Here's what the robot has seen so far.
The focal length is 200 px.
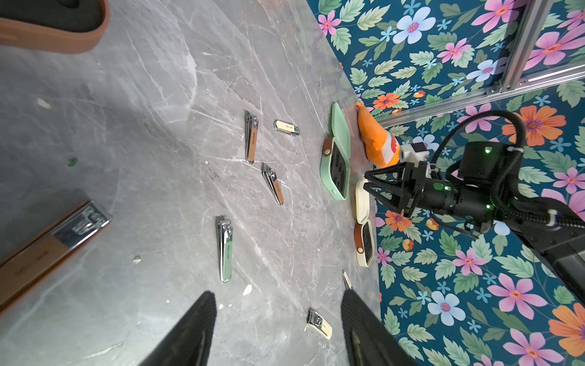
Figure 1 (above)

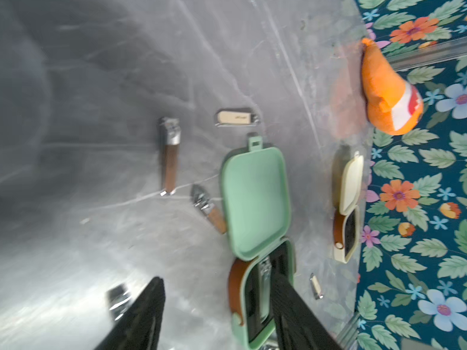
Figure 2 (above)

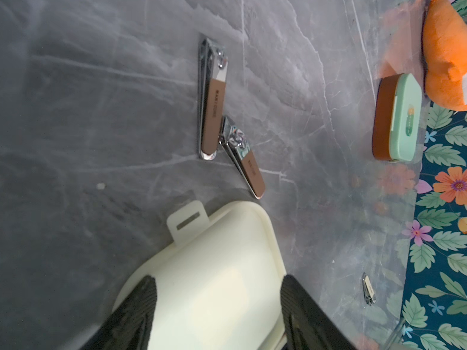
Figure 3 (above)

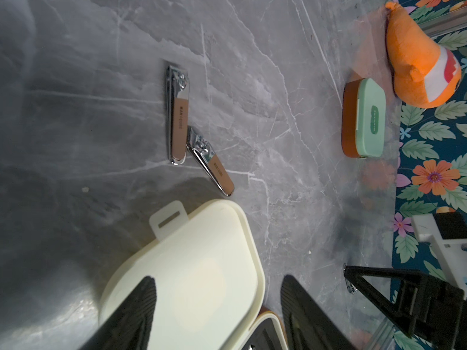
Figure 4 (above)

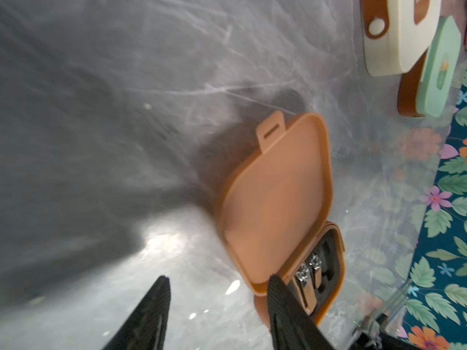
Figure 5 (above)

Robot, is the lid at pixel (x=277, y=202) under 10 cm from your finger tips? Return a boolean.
True
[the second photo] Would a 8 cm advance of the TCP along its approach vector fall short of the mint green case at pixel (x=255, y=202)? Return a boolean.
True
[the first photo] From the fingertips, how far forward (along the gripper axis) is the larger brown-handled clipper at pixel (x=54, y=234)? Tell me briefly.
2.2 cm.
